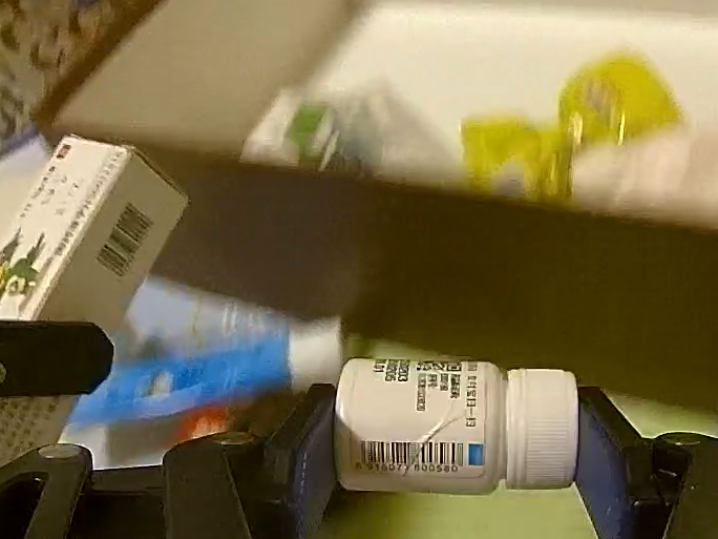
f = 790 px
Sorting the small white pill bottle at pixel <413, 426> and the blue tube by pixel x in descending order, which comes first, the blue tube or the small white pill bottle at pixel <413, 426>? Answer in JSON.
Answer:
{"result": "the small white pill bottle"}
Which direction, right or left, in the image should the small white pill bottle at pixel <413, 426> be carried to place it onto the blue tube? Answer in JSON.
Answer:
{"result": "left"}
